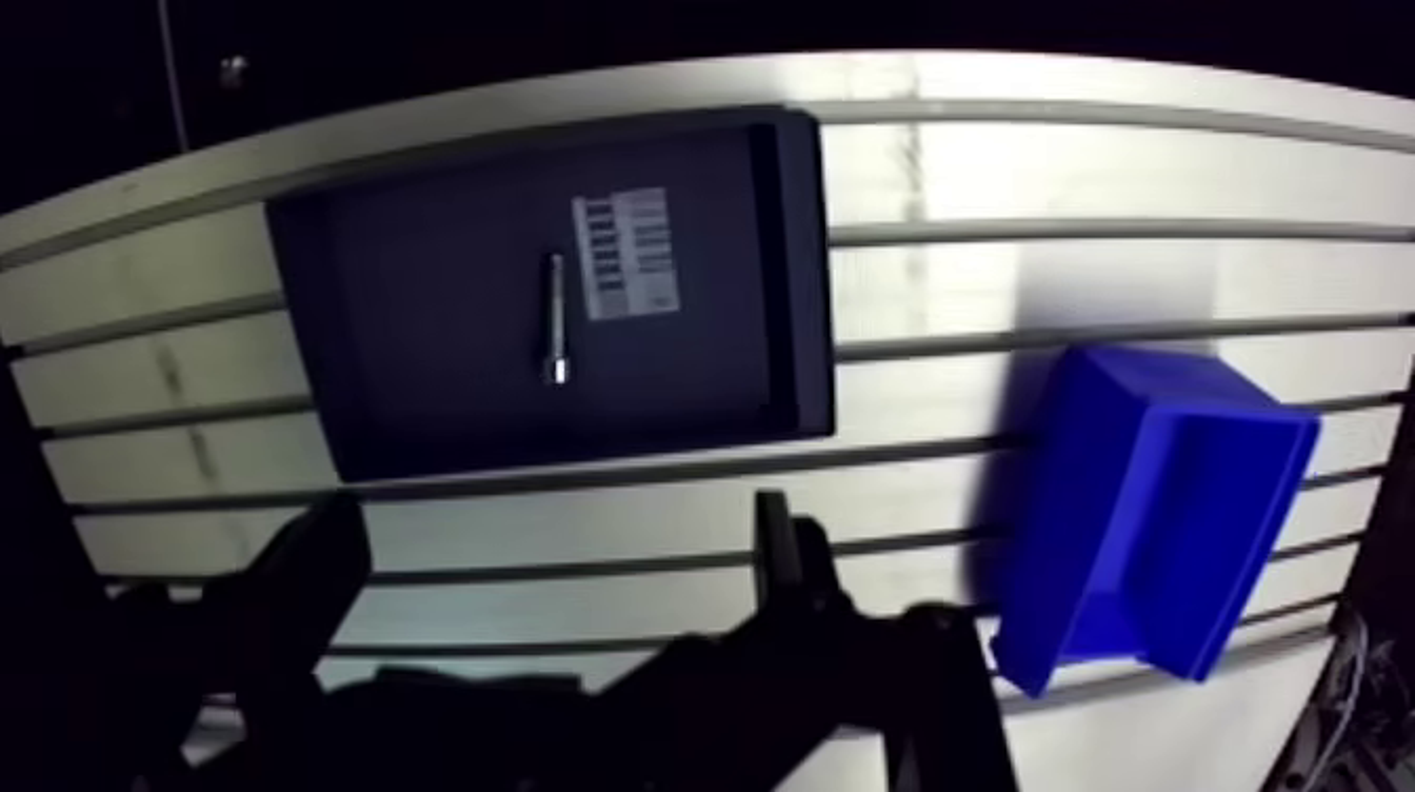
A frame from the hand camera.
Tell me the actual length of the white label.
1.9 inches

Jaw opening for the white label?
1.3 inches

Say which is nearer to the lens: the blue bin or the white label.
The white label

